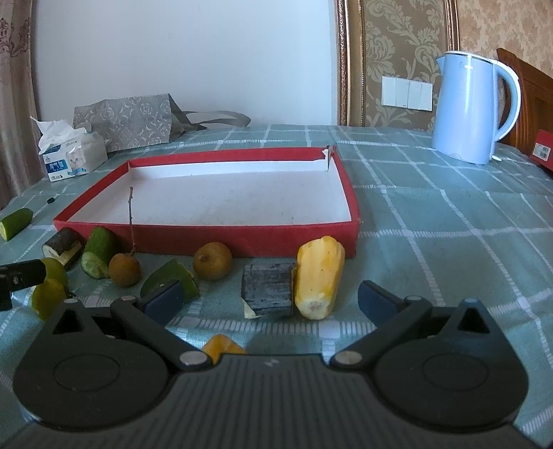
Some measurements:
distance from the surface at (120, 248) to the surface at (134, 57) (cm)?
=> 82.2
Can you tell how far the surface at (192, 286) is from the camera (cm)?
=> 16.7
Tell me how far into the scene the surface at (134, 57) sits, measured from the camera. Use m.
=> 0.671
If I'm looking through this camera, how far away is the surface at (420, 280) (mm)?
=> 182
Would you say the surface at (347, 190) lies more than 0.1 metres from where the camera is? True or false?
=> True
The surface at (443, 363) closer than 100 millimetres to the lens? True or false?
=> True
